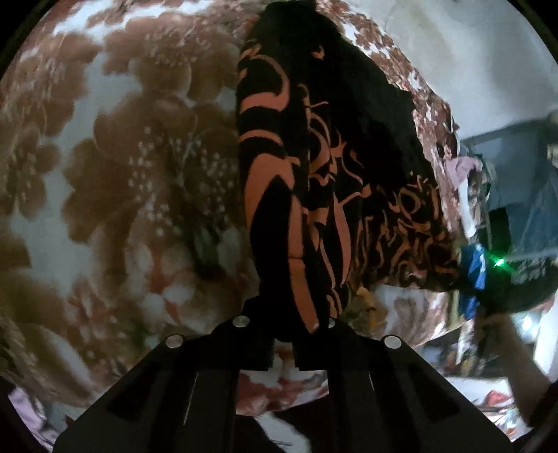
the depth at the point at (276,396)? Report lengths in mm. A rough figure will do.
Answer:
Approx. 163 mm.
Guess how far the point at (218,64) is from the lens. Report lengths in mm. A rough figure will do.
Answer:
Approx. 190 mm.
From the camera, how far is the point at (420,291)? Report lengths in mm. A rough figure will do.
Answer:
Approx. 409 mm.
